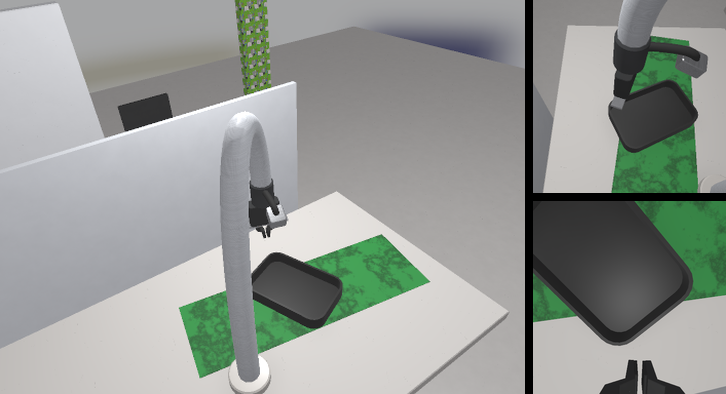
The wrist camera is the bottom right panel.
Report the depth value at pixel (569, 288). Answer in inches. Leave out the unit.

10.8

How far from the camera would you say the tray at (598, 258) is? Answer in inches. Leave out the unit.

10.3

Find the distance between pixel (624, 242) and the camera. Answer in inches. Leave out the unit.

10.1

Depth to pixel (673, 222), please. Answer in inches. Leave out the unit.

9.9

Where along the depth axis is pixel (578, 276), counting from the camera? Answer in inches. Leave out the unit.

10.6

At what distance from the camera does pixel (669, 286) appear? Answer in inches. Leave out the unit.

10.7

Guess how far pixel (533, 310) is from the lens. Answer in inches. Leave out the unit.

11.4

